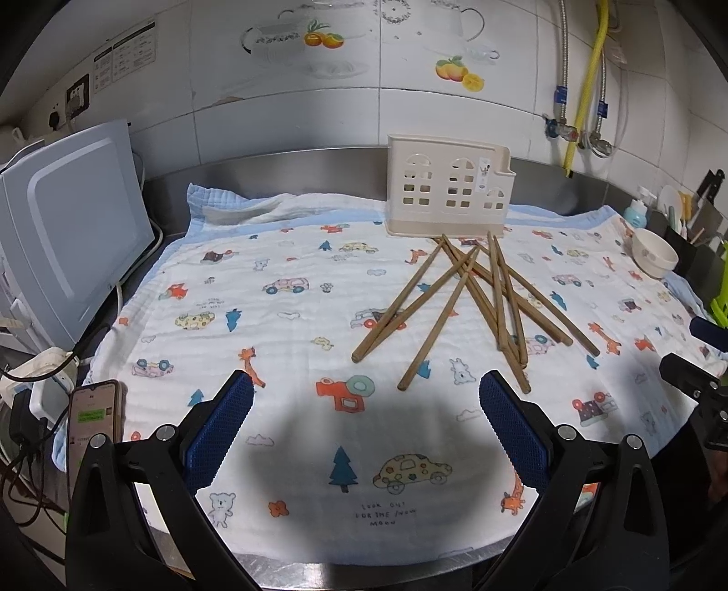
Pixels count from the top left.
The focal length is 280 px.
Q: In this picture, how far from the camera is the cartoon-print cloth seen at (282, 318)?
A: 26.6 centimetres
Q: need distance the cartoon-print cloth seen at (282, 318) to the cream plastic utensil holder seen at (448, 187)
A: 27.4 centimetres
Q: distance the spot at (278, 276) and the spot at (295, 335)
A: 10.2 centimetres
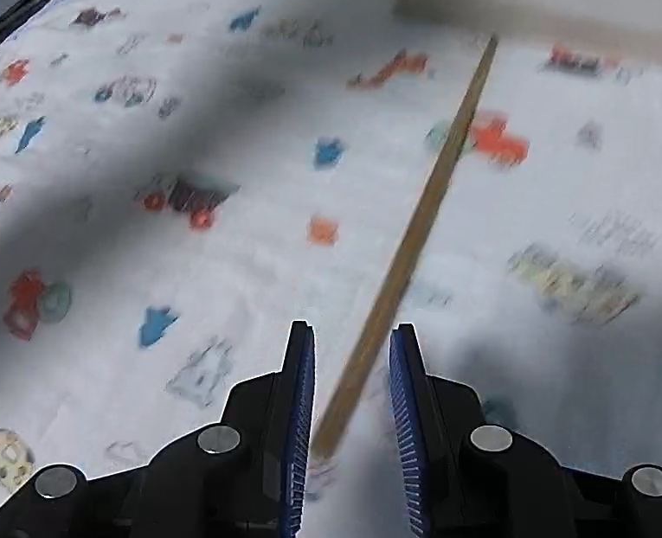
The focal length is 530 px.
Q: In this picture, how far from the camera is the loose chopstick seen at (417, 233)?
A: 20.6 centimetres
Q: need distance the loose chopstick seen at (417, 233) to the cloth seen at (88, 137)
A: 20.1 centimetres
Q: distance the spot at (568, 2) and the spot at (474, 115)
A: 8.7 centimetres
